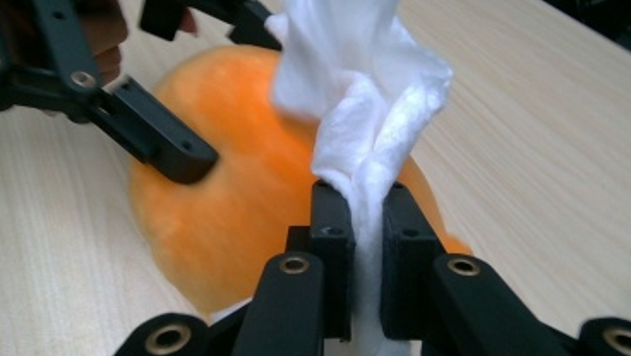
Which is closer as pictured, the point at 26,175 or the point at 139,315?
the point at 139,315

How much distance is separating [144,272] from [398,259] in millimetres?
175

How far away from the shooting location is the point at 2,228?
0.694 ft

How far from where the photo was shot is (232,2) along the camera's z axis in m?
0.173

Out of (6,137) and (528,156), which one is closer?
(6,137)

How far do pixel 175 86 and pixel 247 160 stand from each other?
54mm

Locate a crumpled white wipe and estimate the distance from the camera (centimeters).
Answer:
(359, 83), 10.6 centimeters

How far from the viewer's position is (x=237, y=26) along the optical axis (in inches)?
6.94

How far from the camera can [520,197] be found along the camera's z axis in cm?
26.5

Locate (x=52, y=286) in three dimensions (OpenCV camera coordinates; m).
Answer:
(-0.138, 0.057, 0.195)

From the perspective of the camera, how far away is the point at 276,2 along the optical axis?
1.289 feet

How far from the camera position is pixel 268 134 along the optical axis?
112mm

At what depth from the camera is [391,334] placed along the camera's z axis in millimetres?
79

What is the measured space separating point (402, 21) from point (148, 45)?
254 millimetres

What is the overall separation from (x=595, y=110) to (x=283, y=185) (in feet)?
1.183

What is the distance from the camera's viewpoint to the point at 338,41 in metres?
0.109

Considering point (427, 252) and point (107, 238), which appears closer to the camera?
point (427, 252)

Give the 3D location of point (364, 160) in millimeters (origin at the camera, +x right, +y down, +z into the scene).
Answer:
(12, -4, 93)
